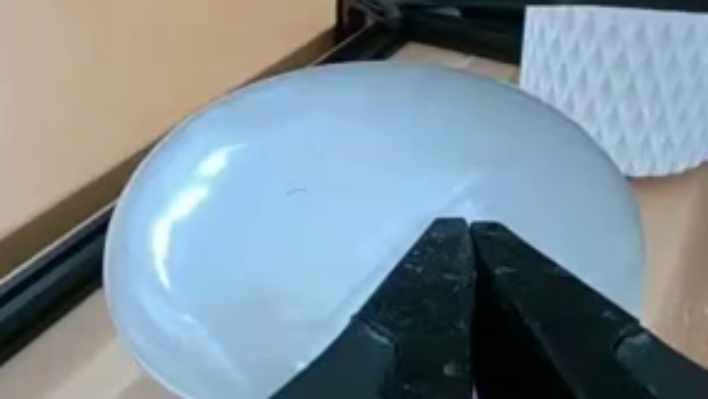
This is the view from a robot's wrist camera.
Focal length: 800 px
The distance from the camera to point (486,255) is 3.7 in.
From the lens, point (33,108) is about 20.5 in away.
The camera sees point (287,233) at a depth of 5.7 in.
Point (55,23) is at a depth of 25.2 in.
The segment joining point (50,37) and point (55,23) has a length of 1.2 in.
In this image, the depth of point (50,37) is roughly 24.2 in.
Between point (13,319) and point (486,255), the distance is 11.3 in.
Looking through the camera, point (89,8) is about 26.2 in away.
